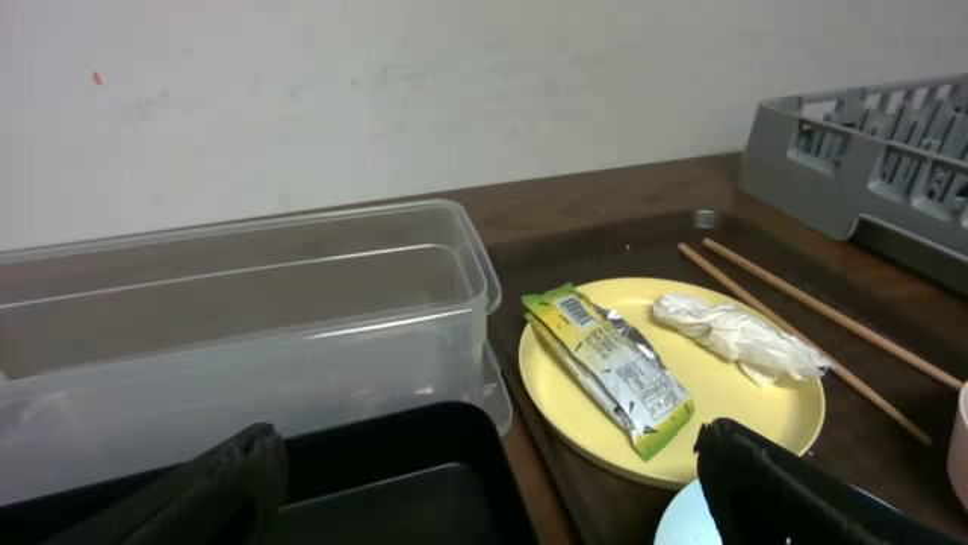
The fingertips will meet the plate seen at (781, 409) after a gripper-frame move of 17.7 centimetres right, 13.0 centimetres down and 15.7 centimetres forward.
